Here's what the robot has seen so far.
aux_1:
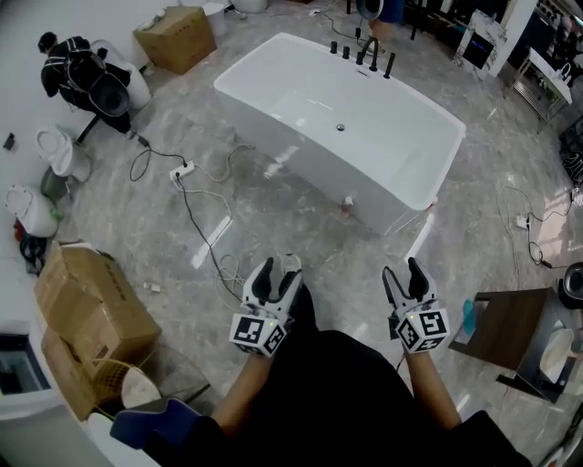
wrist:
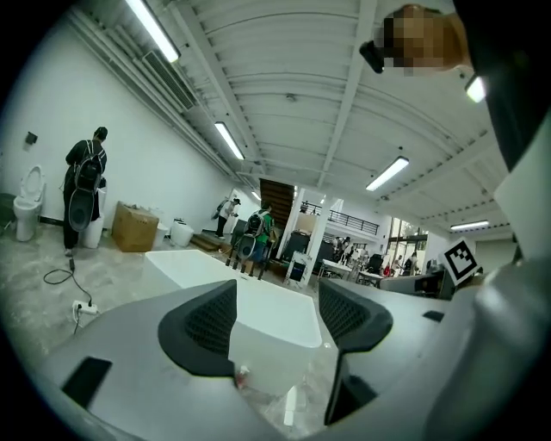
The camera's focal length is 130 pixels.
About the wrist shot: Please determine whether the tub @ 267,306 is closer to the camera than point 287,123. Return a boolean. true
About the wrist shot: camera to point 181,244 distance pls 9.3 ft
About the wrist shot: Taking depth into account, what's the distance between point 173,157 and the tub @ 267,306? 11.7 ft
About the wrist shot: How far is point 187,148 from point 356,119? 12.1 ft
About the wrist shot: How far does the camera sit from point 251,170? 13.7 ft
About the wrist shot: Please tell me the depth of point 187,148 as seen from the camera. 8.8 ft
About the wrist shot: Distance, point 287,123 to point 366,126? 4.2 ft
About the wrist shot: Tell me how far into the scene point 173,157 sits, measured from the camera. 8.0 ft
